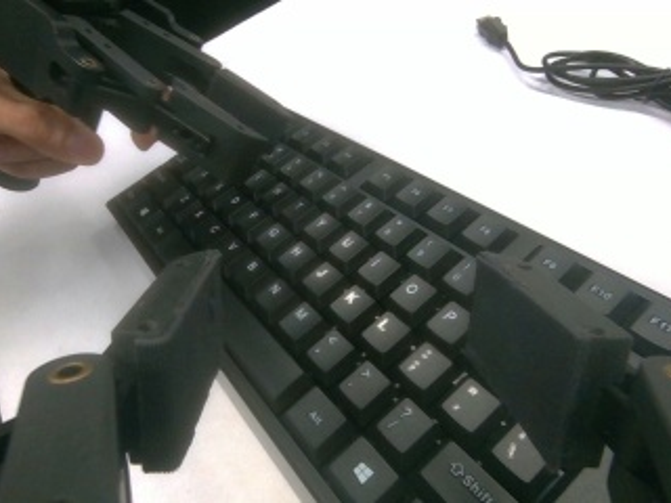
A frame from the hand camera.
distance the point at 149,464 to the point at 72,223 (m): 0.271
the point at 292,22 depth (from camera) (m): 0.438
depth at the point at 53,317 (m): 0.239
the point at 149,464 range from camera (m): 0.070
the point at 607,78 camera distance (m): 0.255
depth separation the point at 498,302 to the point at 72,223 (m): 0.211
the point at 254,36 depth estimate (m): 0.436
